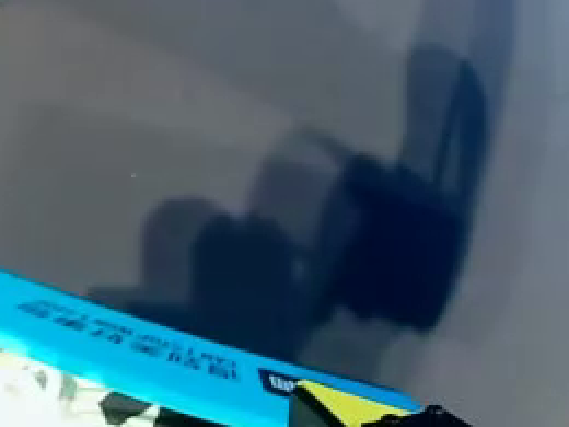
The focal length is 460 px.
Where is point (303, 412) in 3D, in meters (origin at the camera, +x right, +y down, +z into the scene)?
(0.007, 0.049, 0.110)

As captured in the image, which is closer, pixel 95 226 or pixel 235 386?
pixel 235 386

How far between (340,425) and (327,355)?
0.260 m

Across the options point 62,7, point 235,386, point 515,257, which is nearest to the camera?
point 235,386

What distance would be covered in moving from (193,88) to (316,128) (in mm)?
100

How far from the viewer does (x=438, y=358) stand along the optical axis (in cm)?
36.2

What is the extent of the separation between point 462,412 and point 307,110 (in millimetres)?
288

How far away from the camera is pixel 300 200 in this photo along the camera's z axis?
0.353m

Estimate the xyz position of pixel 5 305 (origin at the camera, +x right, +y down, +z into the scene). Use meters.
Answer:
(-0.159, 0.056, 0.230)

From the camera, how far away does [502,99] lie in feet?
1.280

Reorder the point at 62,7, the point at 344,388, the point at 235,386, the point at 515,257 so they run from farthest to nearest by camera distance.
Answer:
the point at 515,257
the point at 62,7
the point at 344,388
the point at 235,386

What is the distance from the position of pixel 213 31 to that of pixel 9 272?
0.256 m

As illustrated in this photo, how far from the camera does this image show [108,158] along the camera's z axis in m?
0.333

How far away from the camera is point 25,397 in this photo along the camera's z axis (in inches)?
9.55

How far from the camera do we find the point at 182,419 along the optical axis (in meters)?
0.249

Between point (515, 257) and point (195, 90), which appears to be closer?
point (195, 90)

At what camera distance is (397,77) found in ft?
1.227

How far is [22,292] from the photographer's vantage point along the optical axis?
0.273 m

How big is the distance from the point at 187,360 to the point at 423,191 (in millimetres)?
228

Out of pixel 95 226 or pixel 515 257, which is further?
pixel 515 257

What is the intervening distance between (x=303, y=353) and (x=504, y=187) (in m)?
0.226

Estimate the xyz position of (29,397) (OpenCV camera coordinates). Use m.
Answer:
(-0.153, 0.119, 0.243)

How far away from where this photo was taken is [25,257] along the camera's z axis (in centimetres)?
31.7
